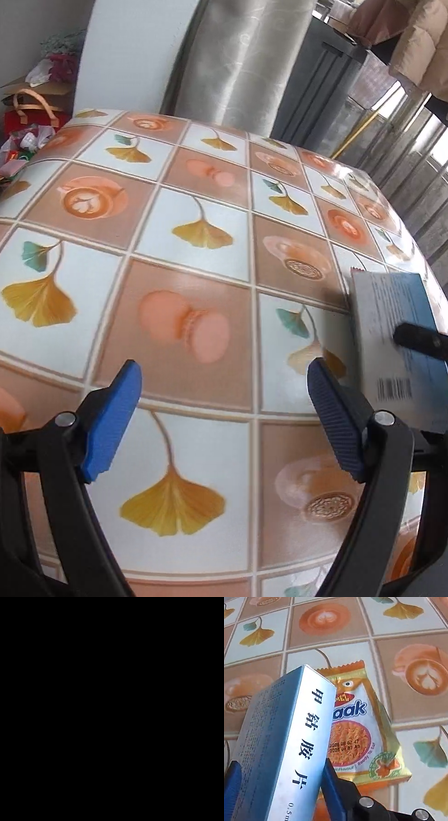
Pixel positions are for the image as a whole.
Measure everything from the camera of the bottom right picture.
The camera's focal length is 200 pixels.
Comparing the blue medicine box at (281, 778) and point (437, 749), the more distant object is point (437, 749).
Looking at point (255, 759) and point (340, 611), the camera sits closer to point (255, 759).
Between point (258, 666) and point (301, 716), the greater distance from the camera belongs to point (258, 666).
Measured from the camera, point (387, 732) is 0.153 m away.
